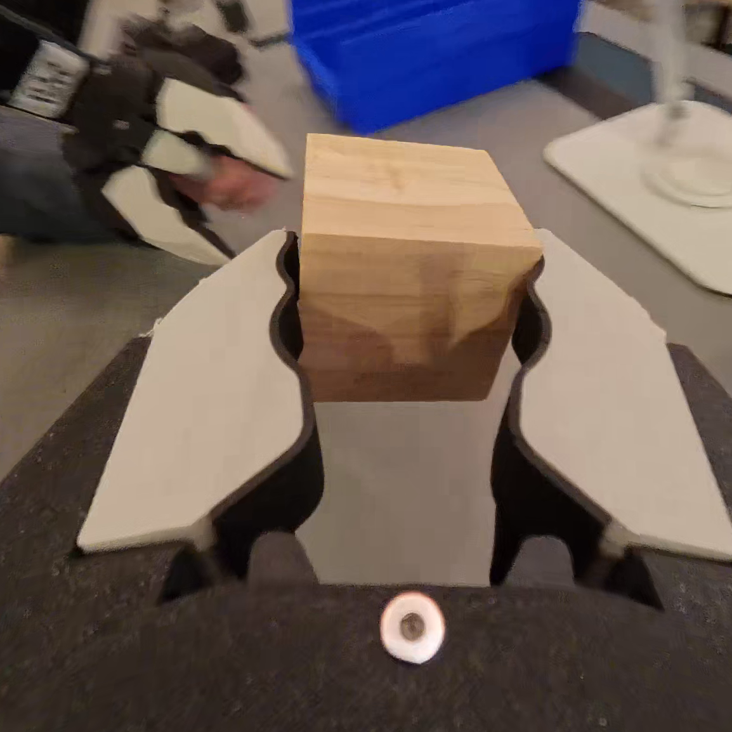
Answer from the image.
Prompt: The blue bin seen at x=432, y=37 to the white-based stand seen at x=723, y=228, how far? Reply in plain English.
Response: It comes to 0.309 meters.

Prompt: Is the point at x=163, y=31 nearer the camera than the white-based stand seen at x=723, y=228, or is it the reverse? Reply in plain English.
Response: The white-based stand seen at x=723, y=228 is closest.

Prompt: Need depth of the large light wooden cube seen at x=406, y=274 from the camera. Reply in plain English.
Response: I'd say 0.106 meters.

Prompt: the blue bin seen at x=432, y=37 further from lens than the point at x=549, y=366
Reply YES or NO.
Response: YES

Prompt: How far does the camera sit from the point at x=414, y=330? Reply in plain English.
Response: Estimated at 0.119 meters.

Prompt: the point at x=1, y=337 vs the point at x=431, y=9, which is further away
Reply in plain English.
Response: It's the point at x=431, y=9.

